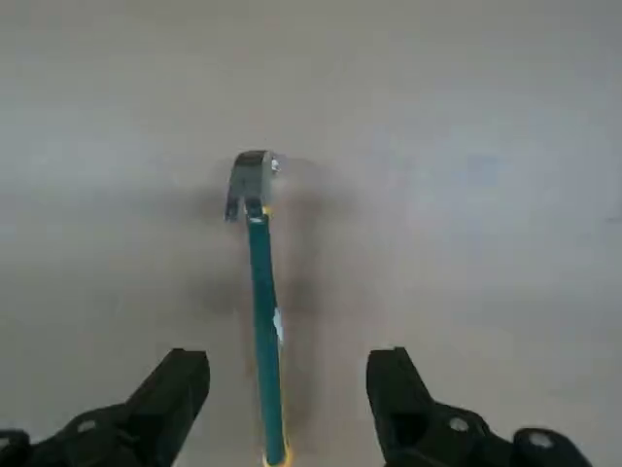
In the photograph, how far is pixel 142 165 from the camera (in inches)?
12.97

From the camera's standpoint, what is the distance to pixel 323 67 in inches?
12.31

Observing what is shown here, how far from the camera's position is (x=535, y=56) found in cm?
30.4

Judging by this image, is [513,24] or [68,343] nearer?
[513,24]

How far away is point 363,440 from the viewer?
1.146 ft

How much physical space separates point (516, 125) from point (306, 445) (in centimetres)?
34.1

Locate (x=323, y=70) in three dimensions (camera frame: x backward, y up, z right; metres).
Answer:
(-0.313, 0.139, 0.008)

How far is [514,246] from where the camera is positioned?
1.060 feet

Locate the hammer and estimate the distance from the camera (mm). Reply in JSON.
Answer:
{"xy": [264, 302], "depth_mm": 305}

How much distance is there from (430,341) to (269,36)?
0.298 m

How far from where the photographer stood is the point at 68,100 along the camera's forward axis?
0.326 metres

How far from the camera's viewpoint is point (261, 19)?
1.019 feet

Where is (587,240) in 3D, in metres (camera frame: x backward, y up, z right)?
(-0.320, -0.003, 0.235)

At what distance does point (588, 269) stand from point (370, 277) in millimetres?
188

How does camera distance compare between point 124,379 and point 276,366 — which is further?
point 124,379

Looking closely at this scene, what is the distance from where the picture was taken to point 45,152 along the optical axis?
332 mm

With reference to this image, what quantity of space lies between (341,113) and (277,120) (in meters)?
0.055
